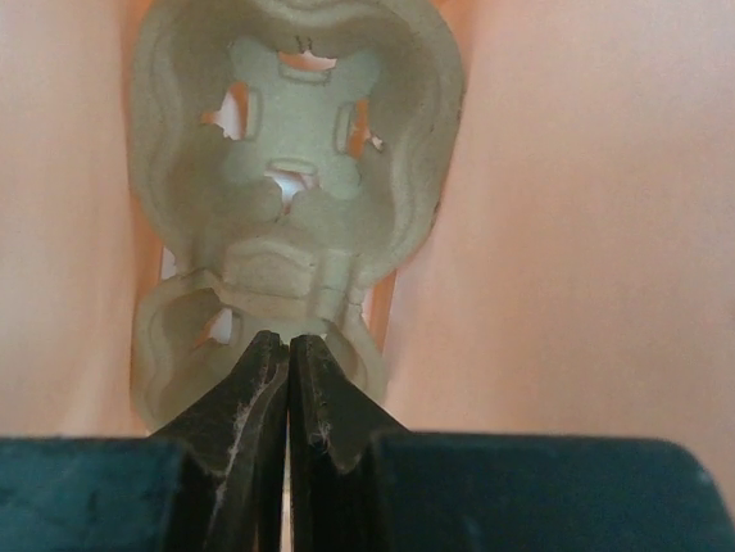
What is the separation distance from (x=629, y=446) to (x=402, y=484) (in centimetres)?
1.4

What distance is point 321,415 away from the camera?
0.09 metres

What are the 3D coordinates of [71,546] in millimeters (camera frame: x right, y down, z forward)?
(-16, 15, 28)

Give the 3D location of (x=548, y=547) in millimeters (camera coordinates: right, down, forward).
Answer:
(10, 15, 31)

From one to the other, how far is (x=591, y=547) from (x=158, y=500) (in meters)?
0.03

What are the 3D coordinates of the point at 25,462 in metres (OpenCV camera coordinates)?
(-0.021, 0.011, 0.031)

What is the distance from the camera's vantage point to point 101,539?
29 mm

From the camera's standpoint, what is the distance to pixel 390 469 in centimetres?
3.4

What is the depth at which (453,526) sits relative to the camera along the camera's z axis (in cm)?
3.1

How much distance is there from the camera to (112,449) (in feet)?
0.10

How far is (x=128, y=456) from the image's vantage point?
0.03 meters

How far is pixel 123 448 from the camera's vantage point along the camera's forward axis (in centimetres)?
3.2

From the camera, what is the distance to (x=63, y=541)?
0.03m

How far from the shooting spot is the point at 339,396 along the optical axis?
9.7 centimetres
